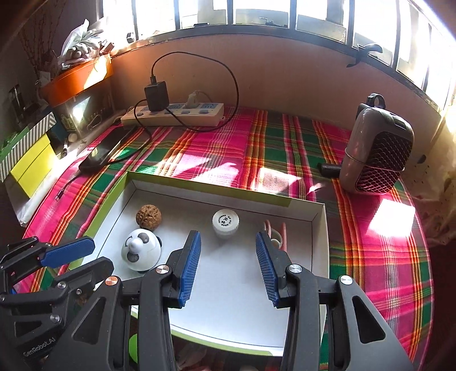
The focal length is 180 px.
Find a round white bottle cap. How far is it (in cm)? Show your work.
Location: (225, 221)
Edge pixels: (225, 209), (225, 237)
Apparent span = 237 - 209 = 28 px
Actual span: about 2.9 cm
Depth = focal length * actual span / apparent span = 180 * 2.9 / 28 = 18.6 cm
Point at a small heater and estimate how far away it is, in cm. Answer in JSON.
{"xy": [374, 161], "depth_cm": 16.3}
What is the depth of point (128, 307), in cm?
6.0
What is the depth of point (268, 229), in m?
0.168
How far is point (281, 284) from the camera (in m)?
0.069
